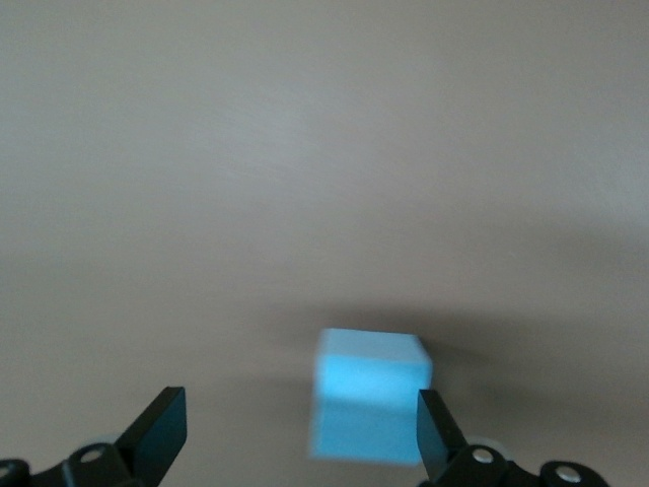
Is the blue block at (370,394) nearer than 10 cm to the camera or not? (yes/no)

no

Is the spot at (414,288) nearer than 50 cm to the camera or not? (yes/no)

yes

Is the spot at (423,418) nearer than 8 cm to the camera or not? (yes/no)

no

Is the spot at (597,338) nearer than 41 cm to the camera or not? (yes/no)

yes

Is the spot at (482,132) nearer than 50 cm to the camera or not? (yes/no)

yes

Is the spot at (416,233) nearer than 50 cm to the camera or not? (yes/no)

yes

